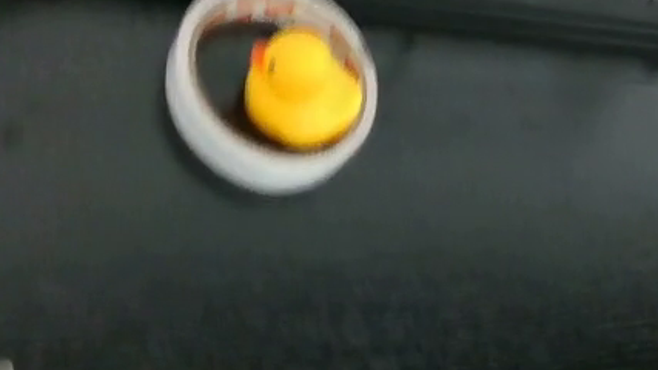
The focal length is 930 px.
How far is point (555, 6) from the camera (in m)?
0.524
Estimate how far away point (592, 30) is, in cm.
53.2
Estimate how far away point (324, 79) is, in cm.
41.7
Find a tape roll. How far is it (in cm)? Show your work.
Position in the image: (273, 171)
Edges: (191, 4), (347, 160)
Span in the image = √((347 - 191)² + (160 - 4)²) = 221 px
Physical span ≈ 10.1 cm
Depth = focal length · physical span / span in the image = 930 · 10.1 / 221 = 42.5 cm
